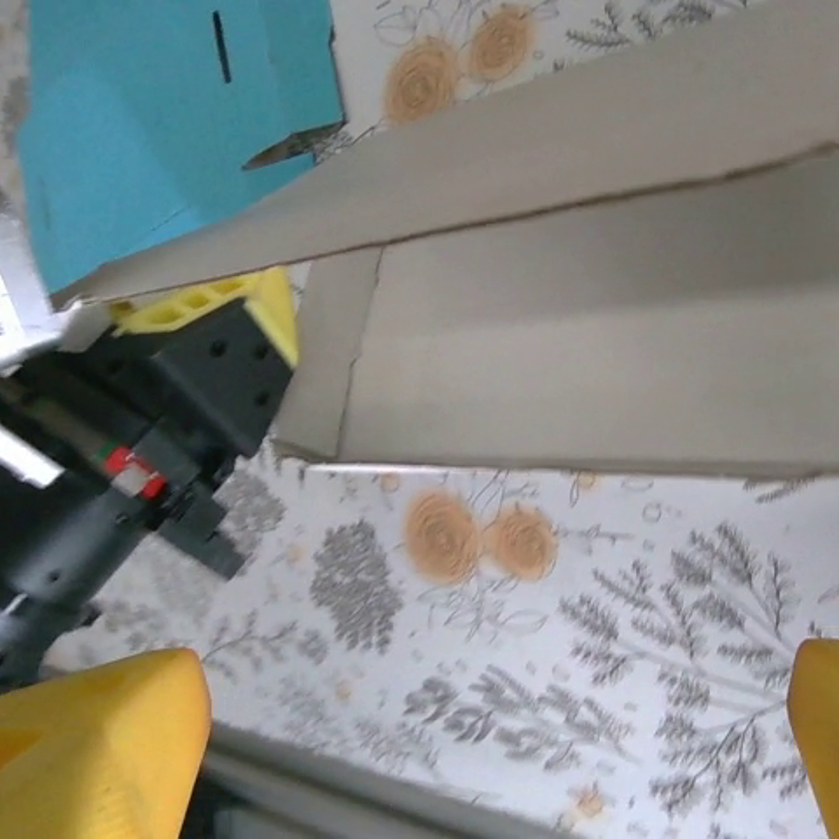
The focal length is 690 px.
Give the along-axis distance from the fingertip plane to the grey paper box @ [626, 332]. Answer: 0.160 metres in the pointing direction.
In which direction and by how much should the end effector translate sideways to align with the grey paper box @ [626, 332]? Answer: That's 0.048 metres to the right.
